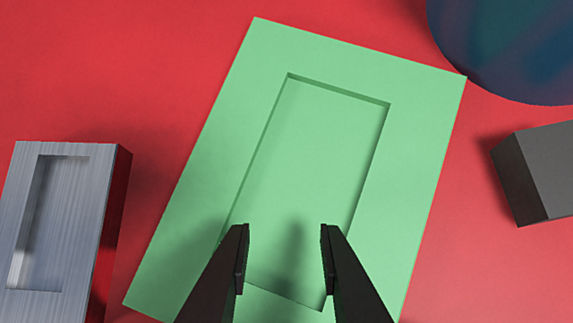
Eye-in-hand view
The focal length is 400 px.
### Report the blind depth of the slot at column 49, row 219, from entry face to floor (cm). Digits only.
0.5

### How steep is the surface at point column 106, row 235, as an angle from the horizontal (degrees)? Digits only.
90

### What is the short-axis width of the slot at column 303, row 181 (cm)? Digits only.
4.0

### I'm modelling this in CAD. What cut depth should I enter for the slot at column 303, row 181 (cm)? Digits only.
0.4

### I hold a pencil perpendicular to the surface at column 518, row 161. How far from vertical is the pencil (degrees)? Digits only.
90

